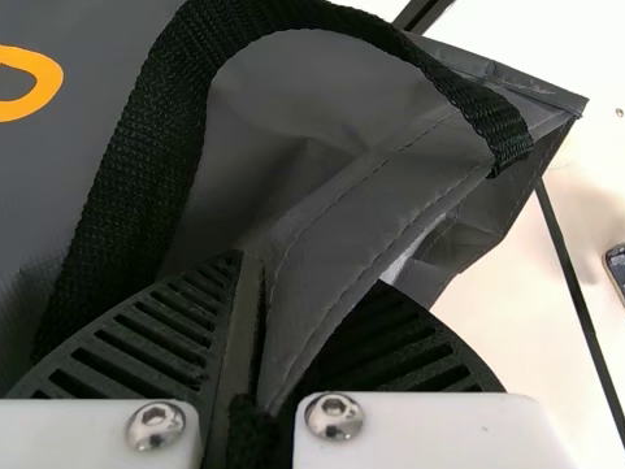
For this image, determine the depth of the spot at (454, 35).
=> 18.8 inches.
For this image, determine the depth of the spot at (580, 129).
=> 24.6 inches.
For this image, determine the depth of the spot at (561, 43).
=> 20.7 inches.
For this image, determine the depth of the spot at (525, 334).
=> 18.5 inches.
